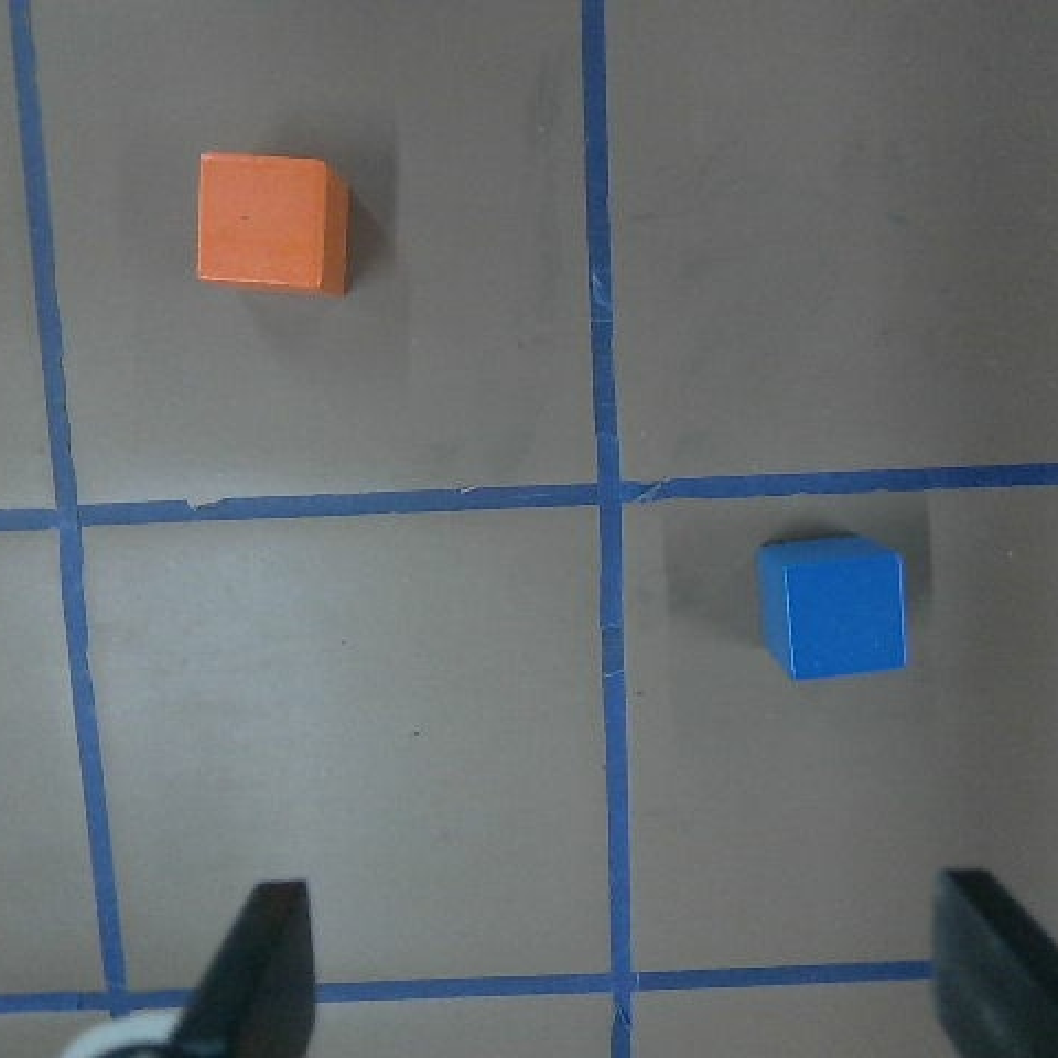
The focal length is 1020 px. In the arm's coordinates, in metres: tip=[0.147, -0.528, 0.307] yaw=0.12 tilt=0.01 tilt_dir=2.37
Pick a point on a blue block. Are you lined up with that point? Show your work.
Blue block: at (832, 594)
Spot straight below the gripper: (574, 599)
Error right in the picture: about 0.104 m
Error up in the picture: about 0.009 m
Picture right, in the arm's axes = (cos(yaw), sin(yaw)) = (cos(0.12), sin(0.12)) = (0.993, 0.120)
Picture up, in the arm's axes = (-sin(yaw), cos(yaw)) = (-0.120, 0.993)
Move = error right * picture right + error up * picture up = 0.104 * (0.993, 0.120) + 0.009 * (-0.120, 0.993) = (0.102, 0.021) m
Target = tip + move = (0.147, -0.528) + (0.102, 0.021) = (0.249, -0.507) m
Distance to move = sqrt(0.102^2 + 0.021^2) = 0.104 m
Lined up (within 0.02 m)? 0.104 >= 0.02, so no
